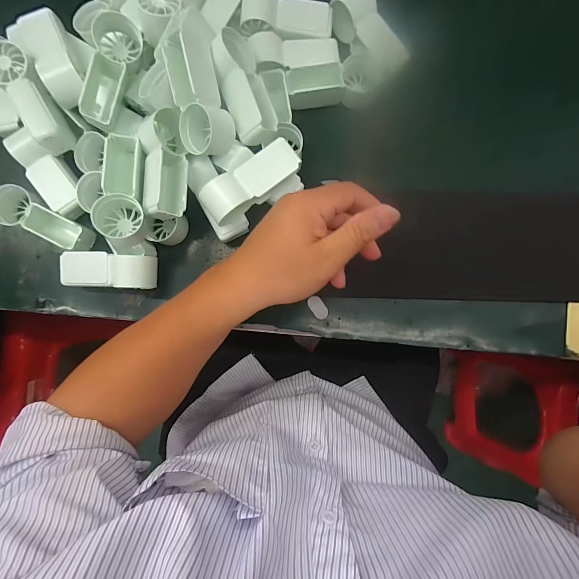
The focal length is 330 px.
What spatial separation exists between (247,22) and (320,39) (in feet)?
0.243

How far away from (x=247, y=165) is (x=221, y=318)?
5.54 inches

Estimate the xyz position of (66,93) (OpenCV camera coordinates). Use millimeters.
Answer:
(-205, -181, 302)

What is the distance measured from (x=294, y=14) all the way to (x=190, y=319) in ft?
1.046

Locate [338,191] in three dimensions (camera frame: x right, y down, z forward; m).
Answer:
(0.036, -0.072, 0.240)

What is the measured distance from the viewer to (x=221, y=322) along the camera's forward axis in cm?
24.9

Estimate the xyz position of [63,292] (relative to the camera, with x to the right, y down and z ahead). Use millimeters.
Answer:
(-234, 3, 340)

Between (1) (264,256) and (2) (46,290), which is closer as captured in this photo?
(1) (264,256)

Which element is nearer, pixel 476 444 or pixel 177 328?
pixel 177 328

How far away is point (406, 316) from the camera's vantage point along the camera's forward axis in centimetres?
34.0

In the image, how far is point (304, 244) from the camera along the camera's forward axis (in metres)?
0.225

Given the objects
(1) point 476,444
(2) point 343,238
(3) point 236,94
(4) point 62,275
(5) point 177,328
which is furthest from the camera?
(1) point 476,444

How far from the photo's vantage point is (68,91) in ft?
0.986

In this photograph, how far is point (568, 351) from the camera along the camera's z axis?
0.332m

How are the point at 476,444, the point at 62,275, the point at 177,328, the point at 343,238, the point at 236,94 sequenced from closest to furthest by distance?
the point at 343,238 < the point at 177,328 < the point at 236,94 < the point at 62,275 < the point at 476,444

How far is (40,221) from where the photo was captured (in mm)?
335

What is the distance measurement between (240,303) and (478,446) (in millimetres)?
952

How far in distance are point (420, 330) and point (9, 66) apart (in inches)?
17.84

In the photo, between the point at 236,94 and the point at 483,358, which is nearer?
the point at 236,94

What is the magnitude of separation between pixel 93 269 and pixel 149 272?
0.168 feet

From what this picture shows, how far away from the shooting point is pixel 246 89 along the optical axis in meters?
0.285

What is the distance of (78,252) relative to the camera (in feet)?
1.039

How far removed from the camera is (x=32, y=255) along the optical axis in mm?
348
